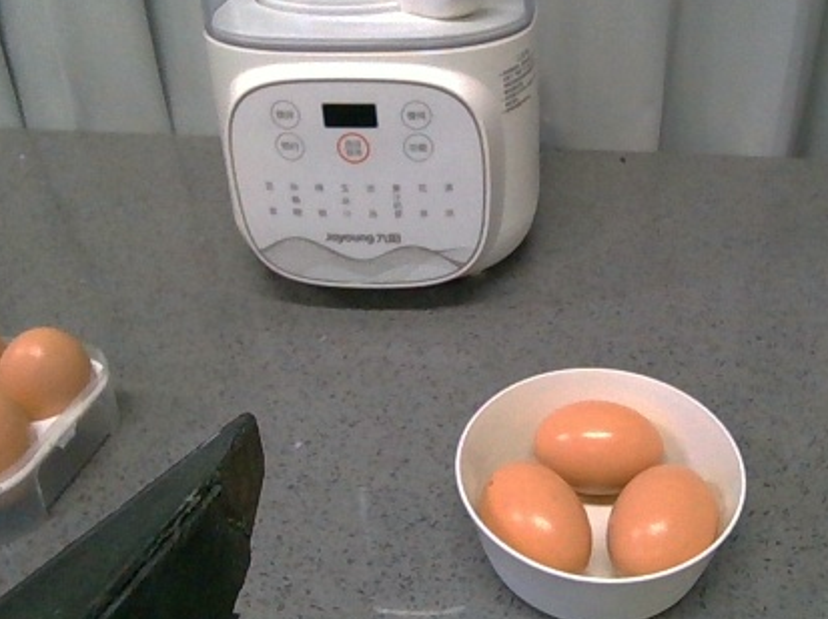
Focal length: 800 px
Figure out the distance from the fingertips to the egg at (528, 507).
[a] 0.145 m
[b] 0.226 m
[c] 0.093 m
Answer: [b] 0.226 m
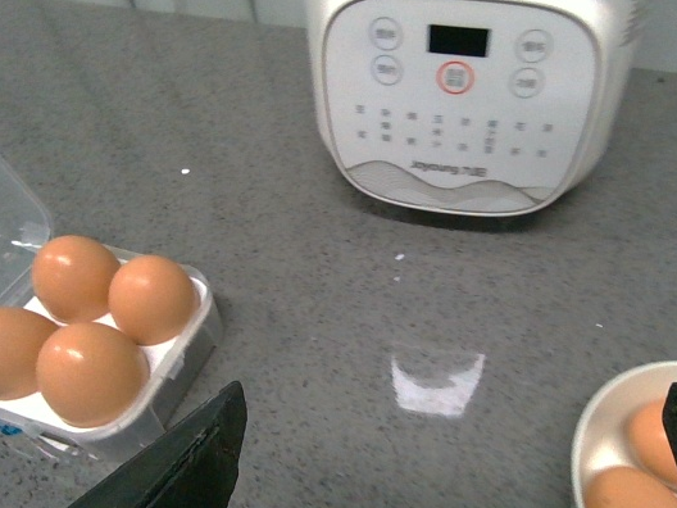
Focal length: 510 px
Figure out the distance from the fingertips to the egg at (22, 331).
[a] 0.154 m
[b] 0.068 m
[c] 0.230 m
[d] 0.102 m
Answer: [c] 0.230 m
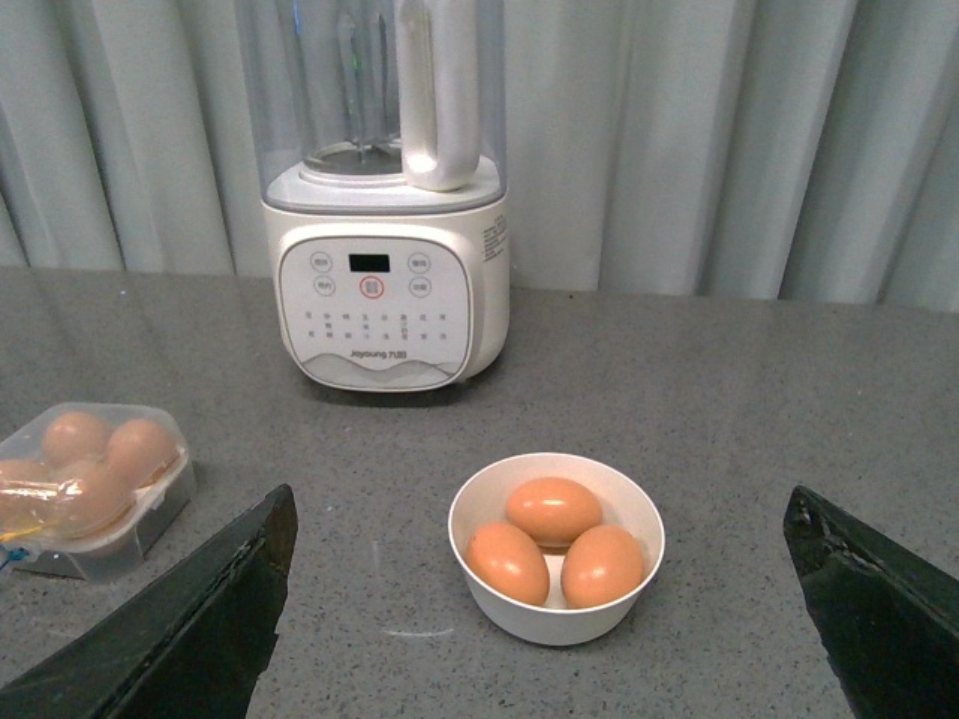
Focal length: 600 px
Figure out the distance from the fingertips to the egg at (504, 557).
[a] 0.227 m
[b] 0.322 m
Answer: [a] 0.227 m
